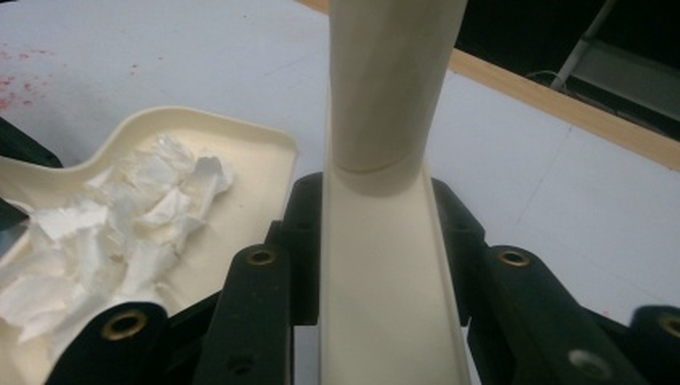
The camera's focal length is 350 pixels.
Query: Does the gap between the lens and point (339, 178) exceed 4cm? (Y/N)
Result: Y
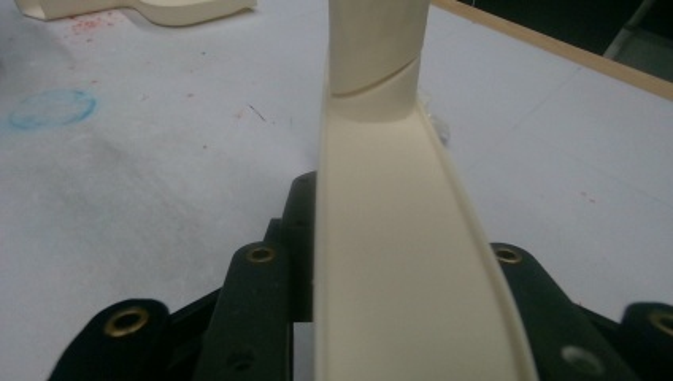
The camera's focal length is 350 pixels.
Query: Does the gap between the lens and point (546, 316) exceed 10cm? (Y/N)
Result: N
